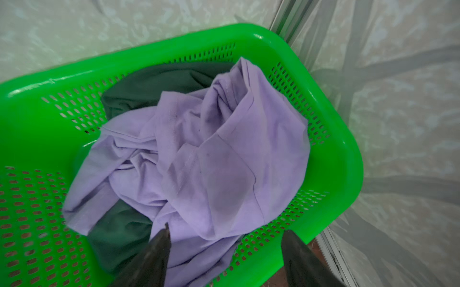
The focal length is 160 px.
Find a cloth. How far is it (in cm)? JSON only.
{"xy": [203, 159], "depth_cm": 14.5}
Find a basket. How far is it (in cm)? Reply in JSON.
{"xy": [51, 111], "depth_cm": 18.0}
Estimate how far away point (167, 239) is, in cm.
9.0
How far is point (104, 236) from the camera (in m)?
0.17
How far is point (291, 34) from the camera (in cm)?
25.3
